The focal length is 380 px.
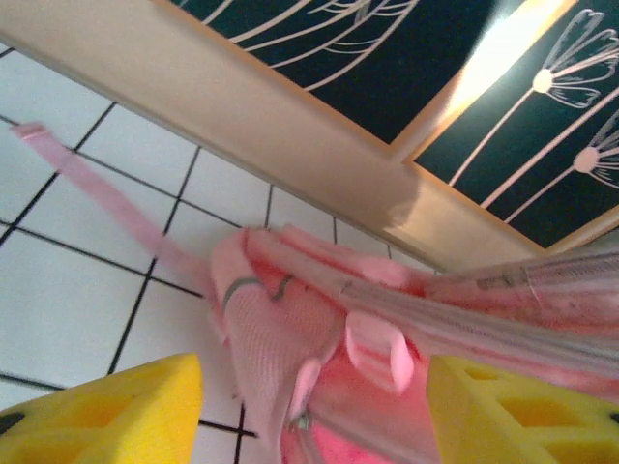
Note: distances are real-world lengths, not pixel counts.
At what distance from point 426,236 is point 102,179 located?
1.510ft

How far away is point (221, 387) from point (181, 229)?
0.496 feet

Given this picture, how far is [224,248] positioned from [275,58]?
0.234 meters

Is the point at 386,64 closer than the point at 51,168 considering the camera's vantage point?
No

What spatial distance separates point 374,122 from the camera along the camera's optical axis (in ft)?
1.561

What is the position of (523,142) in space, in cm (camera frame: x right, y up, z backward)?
(28.2, 11.9, -49.5)

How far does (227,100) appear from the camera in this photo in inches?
17.69

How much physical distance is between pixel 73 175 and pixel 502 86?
0.463m

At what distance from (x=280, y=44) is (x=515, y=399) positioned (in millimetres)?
421

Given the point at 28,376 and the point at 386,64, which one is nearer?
the point at 28,376

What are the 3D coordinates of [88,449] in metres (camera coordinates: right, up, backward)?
(-0.032, -0.032, -0.055)

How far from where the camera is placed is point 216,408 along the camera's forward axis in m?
0.279

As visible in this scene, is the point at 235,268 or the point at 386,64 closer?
the point at 235,268

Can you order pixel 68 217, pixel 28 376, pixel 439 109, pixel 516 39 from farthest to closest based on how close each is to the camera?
1. pixel 439 109
2. pixel 516 39
3. pixel 68 217
4. pixel 28 376

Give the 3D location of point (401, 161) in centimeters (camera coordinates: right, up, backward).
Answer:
(12.7, 9.7, -51.5)

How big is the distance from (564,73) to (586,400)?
489 mm

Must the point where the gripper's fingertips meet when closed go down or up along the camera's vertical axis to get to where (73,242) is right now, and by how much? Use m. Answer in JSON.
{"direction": "up", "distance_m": 0.028}

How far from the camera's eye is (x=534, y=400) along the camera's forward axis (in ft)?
0.233

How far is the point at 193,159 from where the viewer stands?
1.428ft

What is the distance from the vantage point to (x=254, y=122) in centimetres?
46.8

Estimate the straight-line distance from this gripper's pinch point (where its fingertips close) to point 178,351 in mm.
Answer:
226

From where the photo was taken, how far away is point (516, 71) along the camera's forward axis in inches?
17.01

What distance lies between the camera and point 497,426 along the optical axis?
61 mm

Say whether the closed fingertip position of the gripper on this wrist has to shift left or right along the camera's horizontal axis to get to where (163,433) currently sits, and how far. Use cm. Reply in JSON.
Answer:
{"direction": "left", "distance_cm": 2.8}

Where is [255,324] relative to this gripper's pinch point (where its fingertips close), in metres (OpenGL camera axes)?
(-0.035, -0.024, -0.153)

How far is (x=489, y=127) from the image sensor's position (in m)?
0.480

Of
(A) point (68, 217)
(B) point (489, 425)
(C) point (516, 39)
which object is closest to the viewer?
(B) point (489, 425)
